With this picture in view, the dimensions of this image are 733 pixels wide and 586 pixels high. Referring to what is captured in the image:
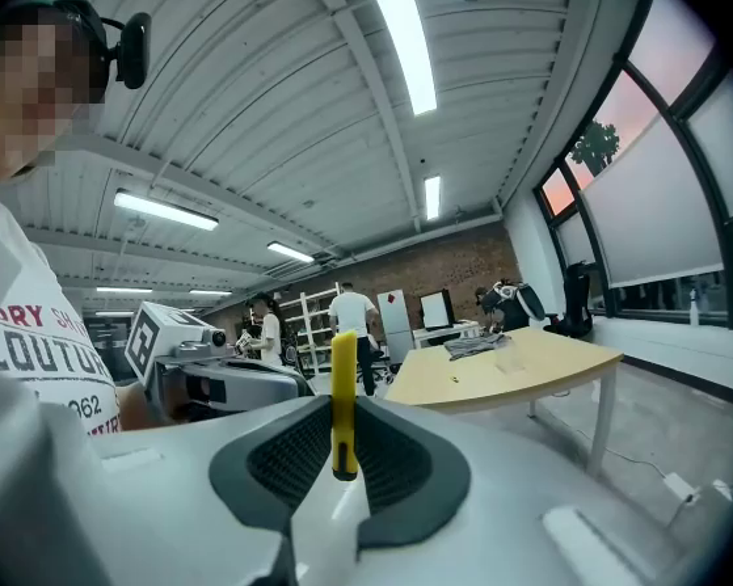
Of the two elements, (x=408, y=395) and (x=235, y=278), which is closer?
(x=408, y=395)

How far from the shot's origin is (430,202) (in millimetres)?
2860

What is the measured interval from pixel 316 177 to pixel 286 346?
2126mm

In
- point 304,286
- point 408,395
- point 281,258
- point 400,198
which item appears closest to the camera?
point 408,395

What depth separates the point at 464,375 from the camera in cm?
87.4

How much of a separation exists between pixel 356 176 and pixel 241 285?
4596 millimetres

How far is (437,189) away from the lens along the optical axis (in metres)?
2.530

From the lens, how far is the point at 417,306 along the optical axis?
471.4 centimetres

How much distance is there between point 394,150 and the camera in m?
1.933

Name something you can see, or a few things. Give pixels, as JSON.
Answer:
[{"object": "knife", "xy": [344, 400]}]

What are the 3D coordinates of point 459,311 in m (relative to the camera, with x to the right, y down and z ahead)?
(2.136, 0.405, 4.364)

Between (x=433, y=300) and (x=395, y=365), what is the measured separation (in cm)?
217.5

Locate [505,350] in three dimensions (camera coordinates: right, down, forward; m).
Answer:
(0.668, 0.266, 0.834)

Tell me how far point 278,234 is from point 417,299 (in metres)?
3.385

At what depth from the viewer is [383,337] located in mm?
4856

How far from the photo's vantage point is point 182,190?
153.6 cm

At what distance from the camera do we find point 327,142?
183.2 cm

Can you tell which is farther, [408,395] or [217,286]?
[217,286]
